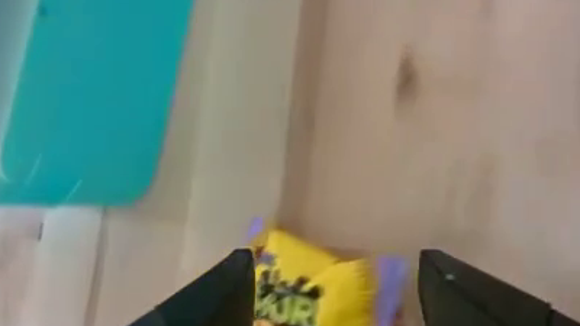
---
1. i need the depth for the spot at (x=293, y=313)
around 162 millimeters
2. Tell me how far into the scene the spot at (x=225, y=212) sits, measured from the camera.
around 200 millimeters
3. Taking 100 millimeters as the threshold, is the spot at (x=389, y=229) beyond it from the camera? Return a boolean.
true
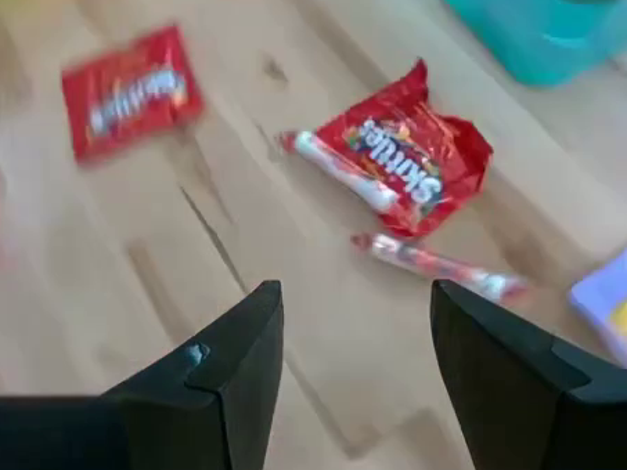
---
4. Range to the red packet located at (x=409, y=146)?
around 224 millimeters
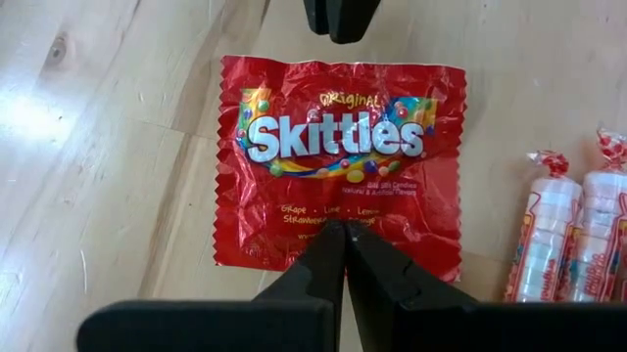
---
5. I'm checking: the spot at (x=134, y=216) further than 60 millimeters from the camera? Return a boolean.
true
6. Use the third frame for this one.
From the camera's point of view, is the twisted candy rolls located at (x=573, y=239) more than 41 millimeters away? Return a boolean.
true
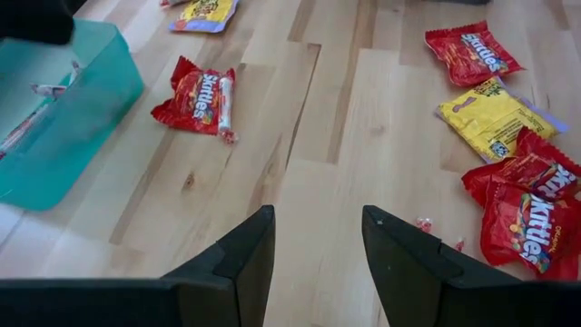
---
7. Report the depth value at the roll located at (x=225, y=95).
around 296 millimeters
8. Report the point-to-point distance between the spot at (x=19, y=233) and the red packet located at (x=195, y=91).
around 201 millimeters
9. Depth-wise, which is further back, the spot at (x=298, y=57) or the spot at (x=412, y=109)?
the spot at (x=298, y=57)
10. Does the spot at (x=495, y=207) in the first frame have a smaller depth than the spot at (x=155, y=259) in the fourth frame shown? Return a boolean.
true
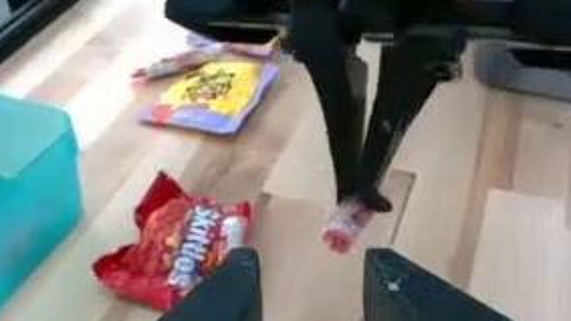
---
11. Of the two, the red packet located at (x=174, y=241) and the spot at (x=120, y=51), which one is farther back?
the spot at (x=120, y=51)
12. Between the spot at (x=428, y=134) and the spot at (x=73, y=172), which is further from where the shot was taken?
the spot at (x=428, y=134)
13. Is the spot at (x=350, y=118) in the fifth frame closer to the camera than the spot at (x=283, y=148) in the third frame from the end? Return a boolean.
false
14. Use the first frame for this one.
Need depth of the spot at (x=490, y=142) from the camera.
around 165 millimeters
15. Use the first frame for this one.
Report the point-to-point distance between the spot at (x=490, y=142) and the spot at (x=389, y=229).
around 47 millimeters
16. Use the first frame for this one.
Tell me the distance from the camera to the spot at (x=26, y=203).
around 172 millimeters
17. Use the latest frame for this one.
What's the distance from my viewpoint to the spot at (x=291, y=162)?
around 427 millimeters
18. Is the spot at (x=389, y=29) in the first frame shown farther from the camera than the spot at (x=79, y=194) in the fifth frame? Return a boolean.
false
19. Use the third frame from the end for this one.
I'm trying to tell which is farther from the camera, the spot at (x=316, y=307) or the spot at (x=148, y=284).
the spot at (x=148, y=284)
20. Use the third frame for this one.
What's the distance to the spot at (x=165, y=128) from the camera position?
around 107 millimeters
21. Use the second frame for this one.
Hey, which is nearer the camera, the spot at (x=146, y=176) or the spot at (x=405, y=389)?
the spot at (x=405, y=389)
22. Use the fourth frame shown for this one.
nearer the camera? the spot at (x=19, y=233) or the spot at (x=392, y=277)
the spot at (x=392, y=277)
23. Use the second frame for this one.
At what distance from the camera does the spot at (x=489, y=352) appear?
around 80 millimeters
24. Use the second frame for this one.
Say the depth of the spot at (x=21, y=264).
around 256 millimeters
